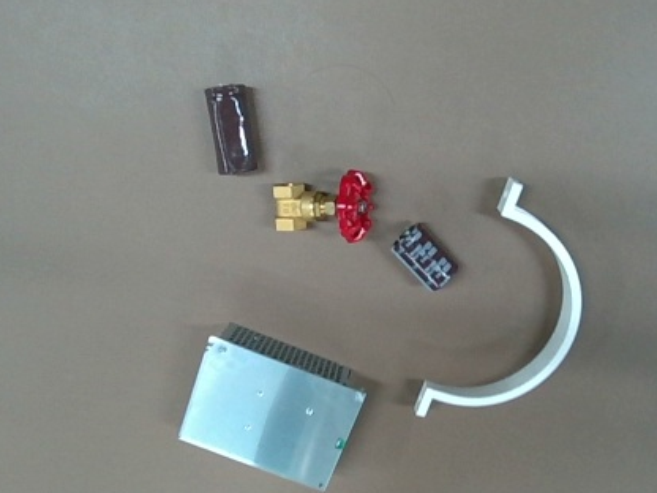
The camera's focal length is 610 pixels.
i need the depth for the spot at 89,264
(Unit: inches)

20.1

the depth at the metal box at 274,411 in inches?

19.0

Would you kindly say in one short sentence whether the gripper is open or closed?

I can't tell, because no gripper is visible in the photo.

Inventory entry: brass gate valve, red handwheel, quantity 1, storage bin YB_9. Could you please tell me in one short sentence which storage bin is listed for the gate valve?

The gate valve is listed in storage bin YB_9.

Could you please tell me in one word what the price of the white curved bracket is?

Unknown

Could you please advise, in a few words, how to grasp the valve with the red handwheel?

Grip its brass body firmly.

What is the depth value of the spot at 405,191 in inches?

18.6

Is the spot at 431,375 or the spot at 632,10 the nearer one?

spot at 632,10

